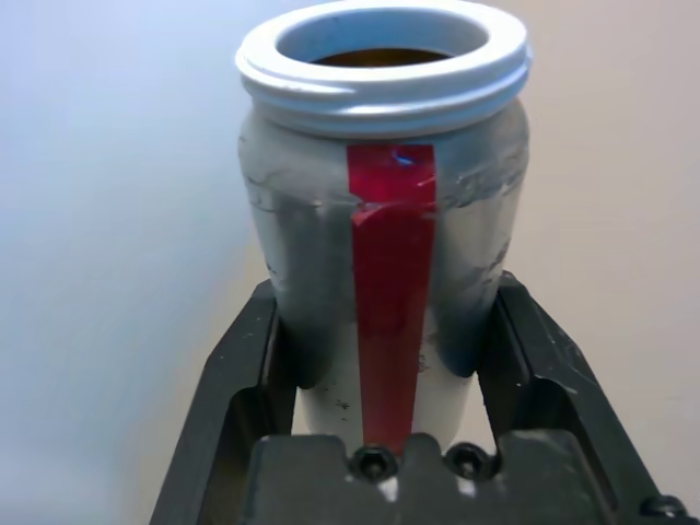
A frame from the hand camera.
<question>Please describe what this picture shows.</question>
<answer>A black gripper holds a silver, bottle-like container with a white ringed opening and a vertical red stripe, against a plain, pale background.</answer>
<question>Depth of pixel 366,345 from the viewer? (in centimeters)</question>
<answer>I'd say 8.1 cm.</answer>
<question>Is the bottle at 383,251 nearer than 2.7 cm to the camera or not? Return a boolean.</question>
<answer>false</answer>
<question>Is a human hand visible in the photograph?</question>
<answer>No, none is visible.</answer>
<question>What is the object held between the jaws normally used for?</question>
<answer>It is normally used for holding liquids or other contents.</answer>
